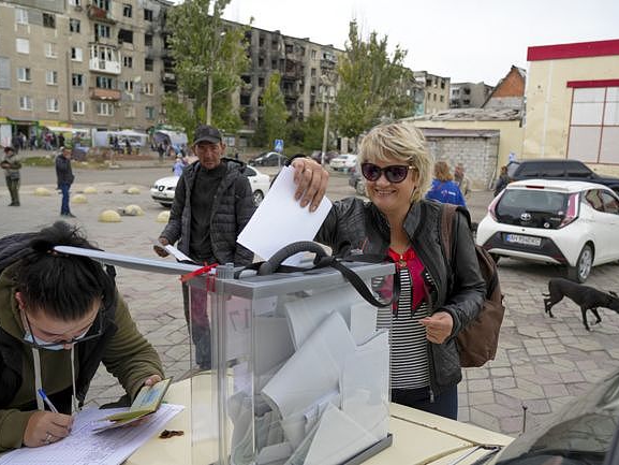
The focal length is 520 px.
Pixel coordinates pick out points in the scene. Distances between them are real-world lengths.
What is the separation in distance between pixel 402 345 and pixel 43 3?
15663 millimetres

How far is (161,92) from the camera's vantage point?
2412 inches

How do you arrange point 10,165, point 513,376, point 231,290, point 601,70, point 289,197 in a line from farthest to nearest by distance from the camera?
point 601,70 → point 10,165 → point 513,376 → point 289,197 → point 231,290

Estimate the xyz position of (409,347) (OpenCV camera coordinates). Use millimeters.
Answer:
(394, 453, 2065)

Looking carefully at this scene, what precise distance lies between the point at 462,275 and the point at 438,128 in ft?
94.6

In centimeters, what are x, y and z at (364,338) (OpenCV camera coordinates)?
(14, 28, 138)

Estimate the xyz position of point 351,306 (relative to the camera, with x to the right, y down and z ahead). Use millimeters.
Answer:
(107, 189, 1334)

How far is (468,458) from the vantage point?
5.04ft

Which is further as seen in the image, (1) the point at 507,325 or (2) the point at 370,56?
(2) the point at 370,56

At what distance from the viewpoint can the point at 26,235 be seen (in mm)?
1879

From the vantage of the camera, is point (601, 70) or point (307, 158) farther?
point (601, 70)

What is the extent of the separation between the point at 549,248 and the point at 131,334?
741 cm

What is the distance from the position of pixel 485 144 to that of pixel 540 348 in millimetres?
23351

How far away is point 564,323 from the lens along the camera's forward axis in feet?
20.8

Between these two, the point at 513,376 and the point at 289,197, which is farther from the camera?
the point at 513,376

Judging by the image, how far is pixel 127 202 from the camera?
684 inches

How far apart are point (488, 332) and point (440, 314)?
395 mm

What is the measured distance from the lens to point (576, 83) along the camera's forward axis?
24.3 meters

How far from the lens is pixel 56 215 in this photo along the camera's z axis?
13535 millimetres

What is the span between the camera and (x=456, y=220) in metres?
2.06

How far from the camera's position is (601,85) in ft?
78.2

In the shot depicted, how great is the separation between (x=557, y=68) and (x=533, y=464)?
2751cm

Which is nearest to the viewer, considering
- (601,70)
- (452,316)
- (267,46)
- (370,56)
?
(452,316)
